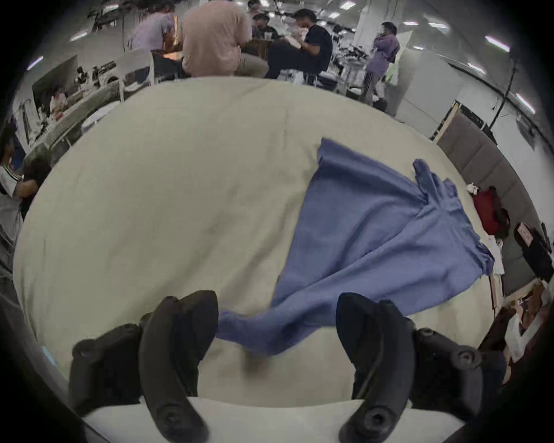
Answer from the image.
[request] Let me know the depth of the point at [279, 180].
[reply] 227 mm
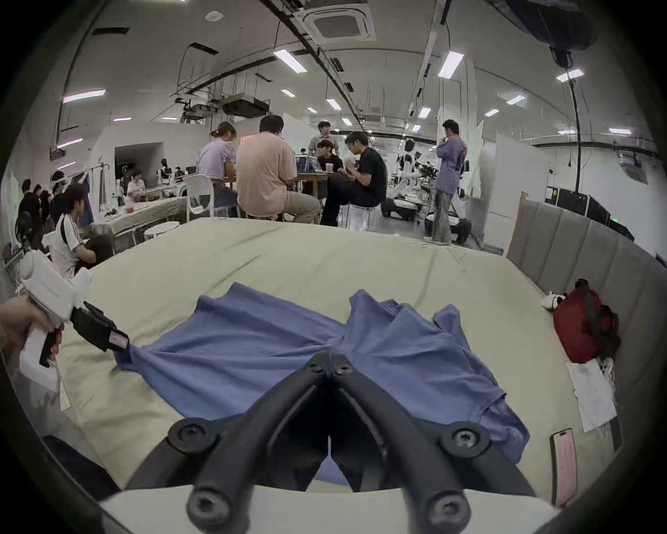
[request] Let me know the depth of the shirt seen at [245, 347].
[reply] 301 mm
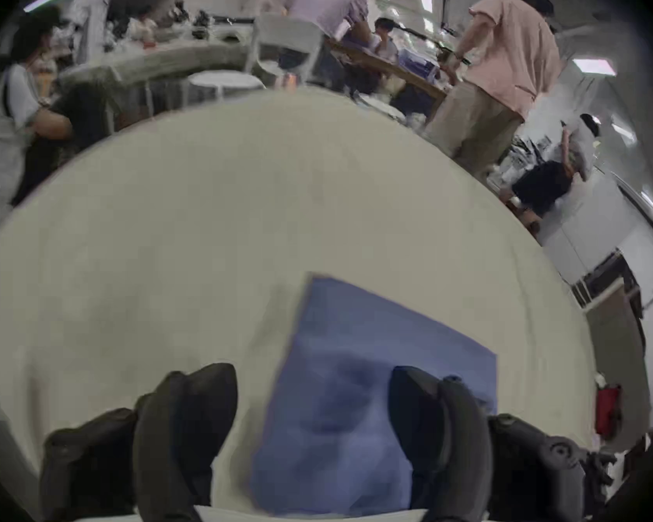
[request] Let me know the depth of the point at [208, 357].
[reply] 130 mm
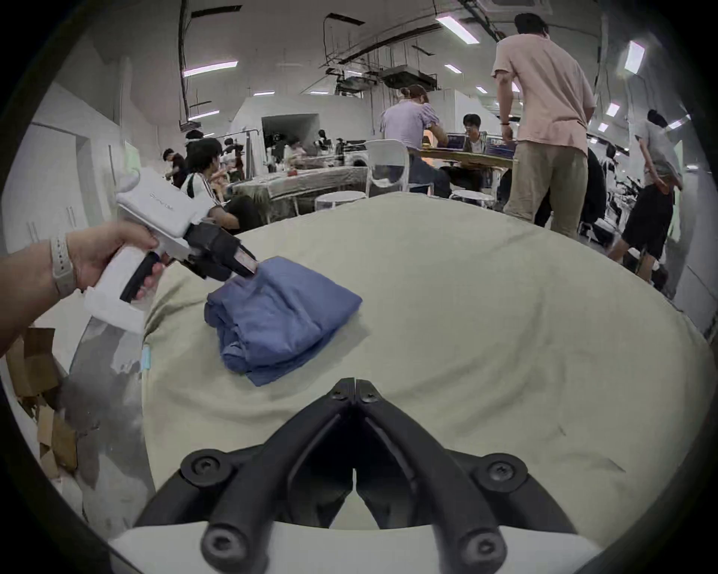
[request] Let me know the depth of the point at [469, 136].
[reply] 1716 mm
